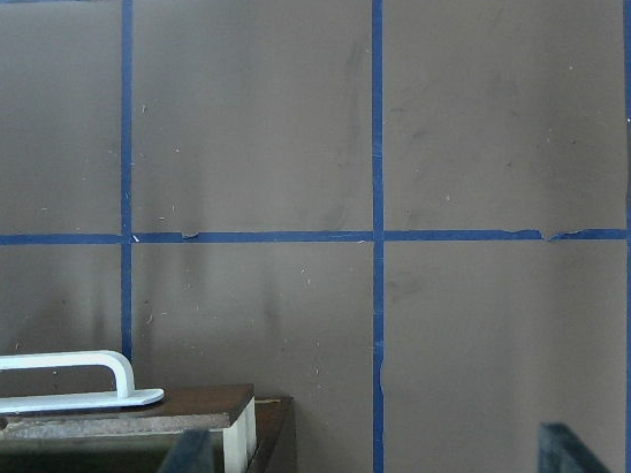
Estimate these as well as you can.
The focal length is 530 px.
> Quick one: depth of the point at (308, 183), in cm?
51.5 cm.
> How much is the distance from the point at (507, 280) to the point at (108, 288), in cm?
38.4 cm.
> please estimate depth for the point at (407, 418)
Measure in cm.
50.7 cm.
